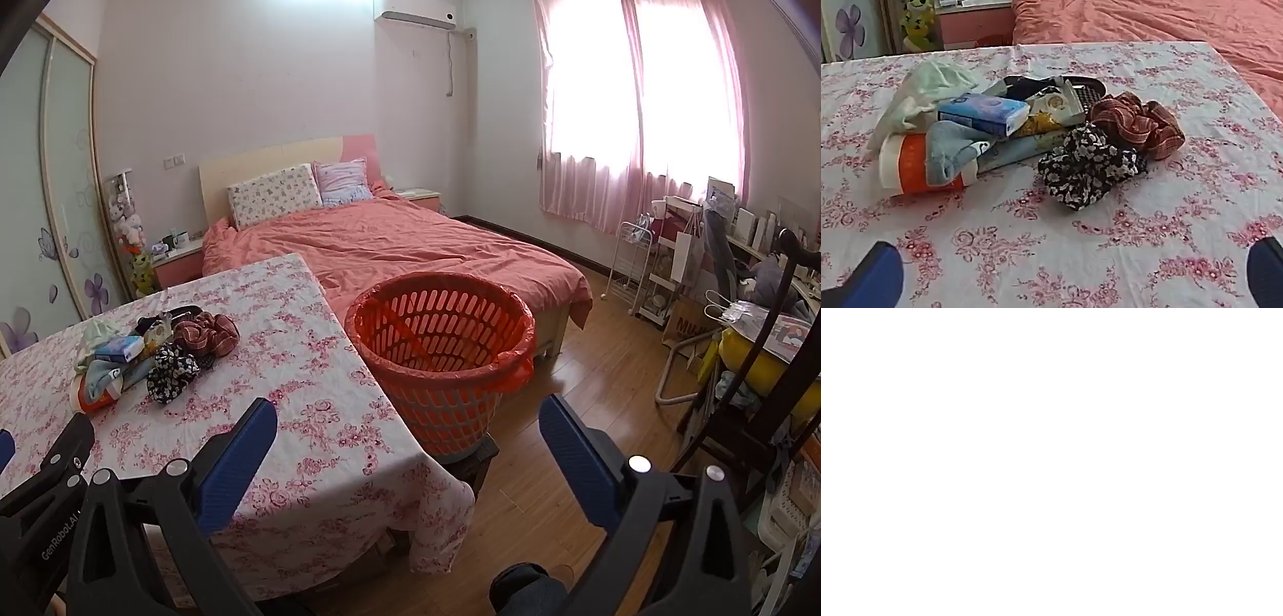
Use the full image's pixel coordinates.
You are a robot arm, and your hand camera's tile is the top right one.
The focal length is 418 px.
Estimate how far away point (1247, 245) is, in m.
0.297
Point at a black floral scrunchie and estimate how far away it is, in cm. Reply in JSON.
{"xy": [1087, 164], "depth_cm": 34.3}
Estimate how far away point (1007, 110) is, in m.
0.371
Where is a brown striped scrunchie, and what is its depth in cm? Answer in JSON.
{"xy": [1138, 124], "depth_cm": 38.4}
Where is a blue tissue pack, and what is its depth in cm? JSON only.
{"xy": [985, 114], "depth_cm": 36.3}
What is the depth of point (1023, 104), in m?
0.392
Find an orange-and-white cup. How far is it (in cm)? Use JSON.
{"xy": [917, 168], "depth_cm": 33.3}
